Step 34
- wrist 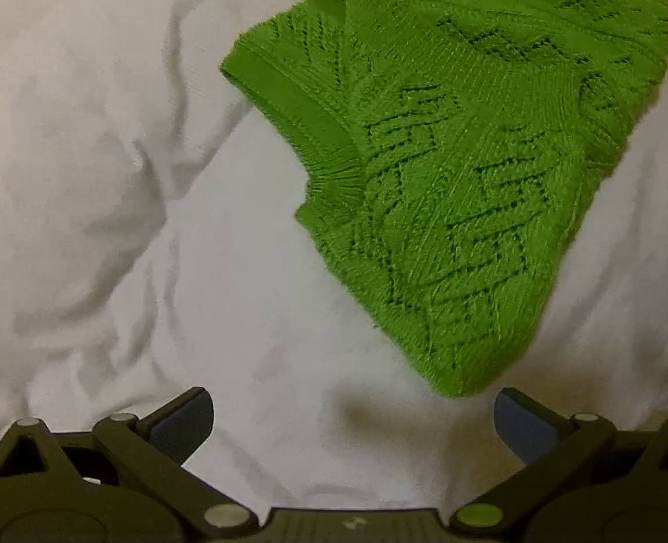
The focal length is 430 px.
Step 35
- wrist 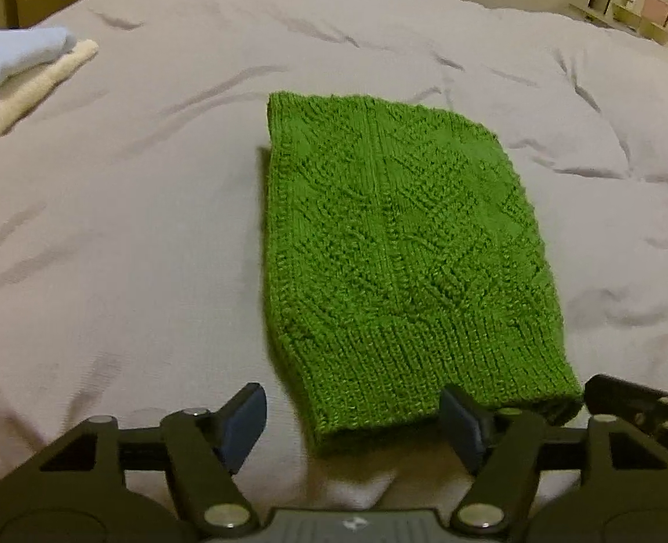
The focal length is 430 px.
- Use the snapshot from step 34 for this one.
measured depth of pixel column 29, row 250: 10.9 inches
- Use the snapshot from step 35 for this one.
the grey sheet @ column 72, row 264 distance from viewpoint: 9.9 inches
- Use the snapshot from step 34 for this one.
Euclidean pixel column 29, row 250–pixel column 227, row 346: 7.0 inches
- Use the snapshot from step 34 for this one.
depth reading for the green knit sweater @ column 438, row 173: 9.0 inches
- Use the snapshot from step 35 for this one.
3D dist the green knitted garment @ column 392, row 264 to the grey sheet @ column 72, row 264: 8.1 inches
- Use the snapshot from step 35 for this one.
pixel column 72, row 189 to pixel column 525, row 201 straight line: 13.8 inches
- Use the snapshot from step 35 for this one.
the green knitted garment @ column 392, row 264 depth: 9.2 inches
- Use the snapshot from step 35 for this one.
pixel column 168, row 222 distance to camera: 11.4 inches
